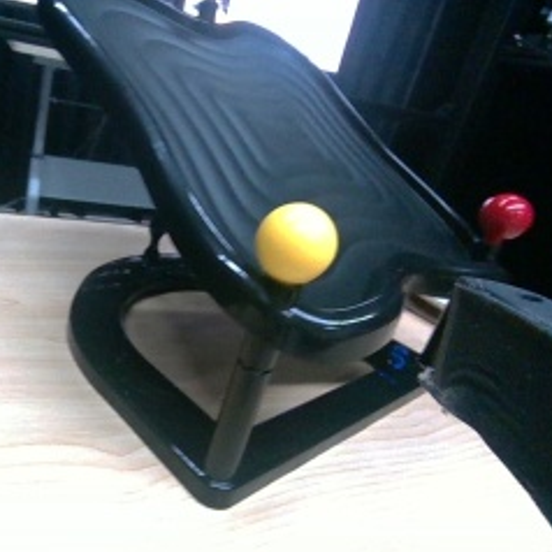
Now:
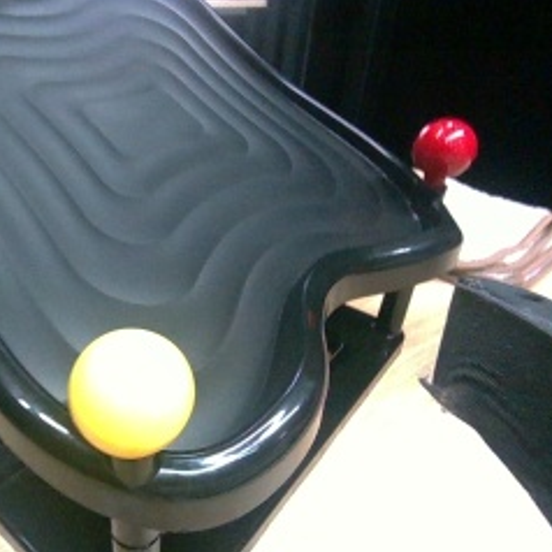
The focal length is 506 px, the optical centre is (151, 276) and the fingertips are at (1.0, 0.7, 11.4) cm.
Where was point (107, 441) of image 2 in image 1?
[272, 266]
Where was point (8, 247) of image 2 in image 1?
[197, 170]
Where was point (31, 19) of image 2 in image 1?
[213, 52]
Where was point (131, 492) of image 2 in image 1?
[268, 319]
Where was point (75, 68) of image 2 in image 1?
[241, 90]
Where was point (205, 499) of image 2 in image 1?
[308, 347]
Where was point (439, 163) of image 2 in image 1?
[500, 224]
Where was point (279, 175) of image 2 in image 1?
[373, 201]
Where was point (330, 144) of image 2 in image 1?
[411, 198]
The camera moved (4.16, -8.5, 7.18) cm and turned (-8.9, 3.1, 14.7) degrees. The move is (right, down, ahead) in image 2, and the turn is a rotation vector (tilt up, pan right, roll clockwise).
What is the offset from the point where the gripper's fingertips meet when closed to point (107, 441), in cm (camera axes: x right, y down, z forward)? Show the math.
In image 1: (272, 266)
Lens distortion: small
With the camera's turn undone = (272, 266) rotated by (8.9, -3.1, -14.7) degrees = (229, 160)
Parallax in y = 160 - 441 = -281 px
Pixels from centre = 160 - 276 = -116 px
Depth = (focal length × move down - pixels from centre × move ahead) / parallax = (506 × (-8.5) - (-116) × 7.18) / (-281) = (-4301 - (-832.88)) / (-281) = -3468.12 / (-281) = 12.3 cm
Right of the camera = (x - centre x) × depth / focal length = (107 - 151) × 12.3 / 506 = -1.1 cm
Down from the camera = (y - centre y) × depth / focal length = (441 - 276) × 12.3 / 506 = 4.0 cm
Offset = (right, down, depth) - fingertips = (-1.1, 4.0, 12.3) - (1.0, 0.7, 11.4) = (-2.1, 3.3, 0.9) cm
Between the fingers? no
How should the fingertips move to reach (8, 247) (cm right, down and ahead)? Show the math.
In image 1: (197, 170)
Lens distortion: small
With the camera's turn undone = (197, 170) rotated by (8.9, -3.1, -14.7) degrees = (131, 80)
Parallax in y = 80 - 247 = -167 px
Pixels from centre = 80 - 276 = -196 px
Depth = (focal length × move down - pixels from centre × move ahead) / parallax = (506 × (-8.5) - (-196) × 7.18) / (-167) = (-4301 - (-1407.28)) / (-167) = -2893.72 / (-167) = 17.3 cm
Right of the camera = (x - centre x) × depth / focal length = (8 - 151) × 17.3 / 506 = -4.9 cm
Down from the camera = (y - centre y) × depth / focal length = (247 - 276) × 17.3 / 506 = -1.0 cm
Offset = (right, down, depth) - fingertips = (-4.9, -1.0, 17.3) - (1.0, 0.7, 11.4) = (-5.9, -1.7, 5.9) cm
Between the fingers? no
